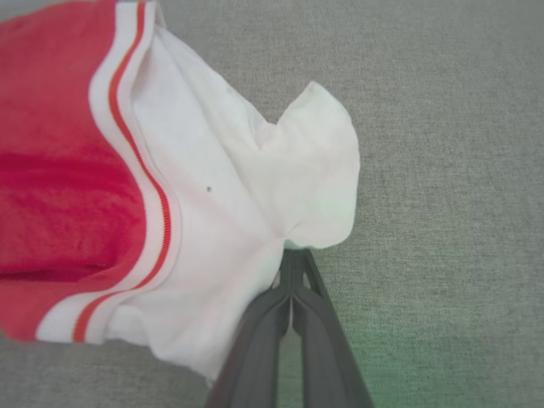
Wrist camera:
Pick the nearer of point 487,80 and point 412,357. Answer in a sentence.
The nearer one is point 412,357.
Looking at this photo, is point 537,226 or point 46,296 farther from where the picture was taken? Answer in a sentence.
That's point 537,226.
From where this photo was taken, how far away is point 145,273? Tell me briefly.
Roughly 10.3 cm.
